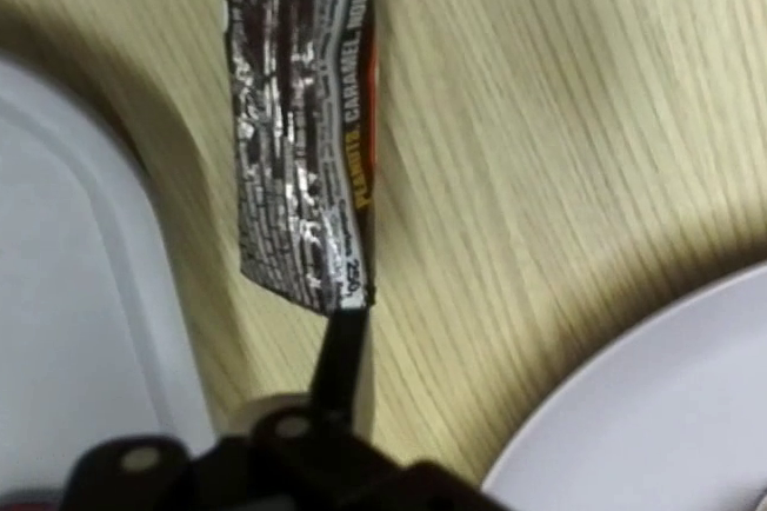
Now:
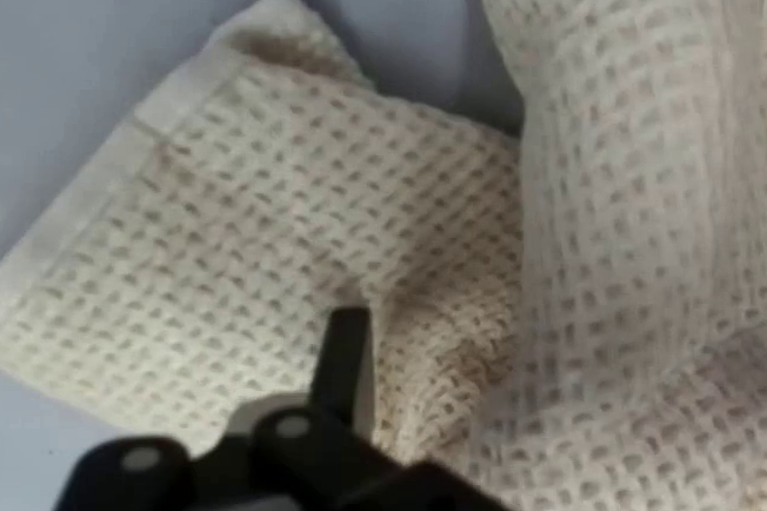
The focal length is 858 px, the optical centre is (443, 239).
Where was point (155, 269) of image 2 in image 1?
out of view
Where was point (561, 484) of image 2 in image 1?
out of view
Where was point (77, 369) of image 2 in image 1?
out of view
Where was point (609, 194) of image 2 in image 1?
out of view
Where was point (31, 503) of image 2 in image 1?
out of view
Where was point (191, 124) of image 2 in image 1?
out of view
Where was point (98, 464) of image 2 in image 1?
on the gripper
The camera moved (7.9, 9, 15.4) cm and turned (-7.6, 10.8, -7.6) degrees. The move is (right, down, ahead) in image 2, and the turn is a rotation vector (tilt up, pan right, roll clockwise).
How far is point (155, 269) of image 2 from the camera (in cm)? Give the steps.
Match in image 1: out of view, so can't triangulate
Depth ≈ 15.3 cm
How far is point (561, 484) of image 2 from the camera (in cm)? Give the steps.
Match in image 1: out of view, so can't triangulate
Depth ≈ 13.5 cm
